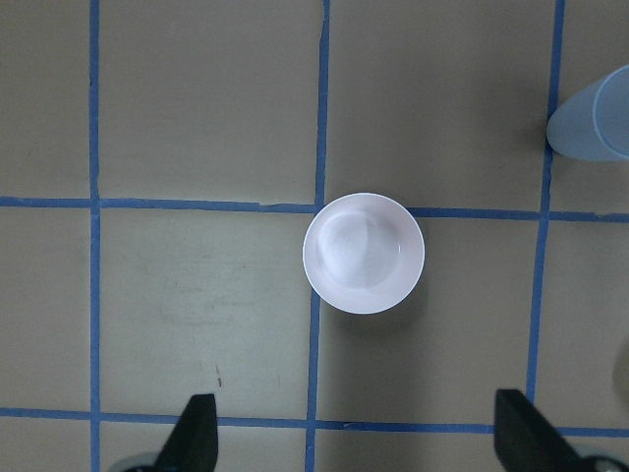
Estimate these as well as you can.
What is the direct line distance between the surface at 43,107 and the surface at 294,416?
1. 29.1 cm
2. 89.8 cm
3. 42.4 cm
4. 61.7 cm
3.
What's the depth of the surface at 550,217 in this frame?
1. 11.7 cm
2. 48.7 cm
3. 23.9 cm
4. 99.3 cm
2.
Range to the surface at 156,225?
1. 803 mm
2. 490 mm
2.
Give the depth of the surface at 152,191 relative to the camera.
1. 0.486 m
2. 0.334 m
1.
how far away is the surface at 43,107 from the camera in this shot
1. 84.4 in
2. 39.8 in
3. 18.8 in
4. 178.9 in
3.
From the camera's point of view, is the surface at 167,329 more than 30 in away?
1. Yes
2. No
2.
